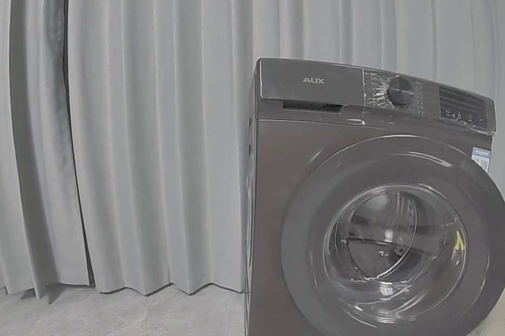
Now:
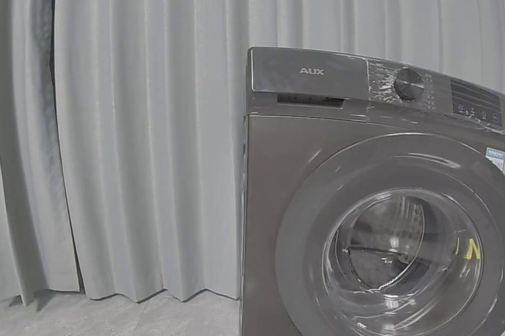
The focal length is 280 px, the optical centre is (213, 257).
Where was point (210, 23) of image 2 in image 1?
[217, 31]
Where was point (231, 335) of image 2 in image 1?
[236, 326]
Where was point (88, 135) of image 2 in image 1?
[100, 136]
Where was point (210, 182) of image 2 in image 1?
[216, 180]
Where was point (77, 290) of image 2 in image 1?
[88, 284]
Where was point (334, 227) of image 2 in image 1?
[334, 219]
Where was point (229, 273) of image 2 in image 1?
[233, 267]
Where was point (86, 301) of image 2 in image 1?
[96, 295]
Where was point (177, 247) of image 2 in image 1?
[184, 243]
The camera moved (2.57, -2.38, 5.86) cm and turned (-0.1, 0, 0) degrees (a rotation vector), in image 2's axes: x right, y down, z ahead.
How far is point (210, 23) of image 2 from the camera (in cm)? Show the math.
In image 1: (217, 31)
Lens distortion: too large to triangulate
Depth by eye ≈ 81.3 cm
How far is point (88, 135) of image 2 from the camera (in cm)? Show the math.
In image 1: (100, 136)
Lens distortion: too large to triangulate
Depth by eye ≈ 98.7 cm
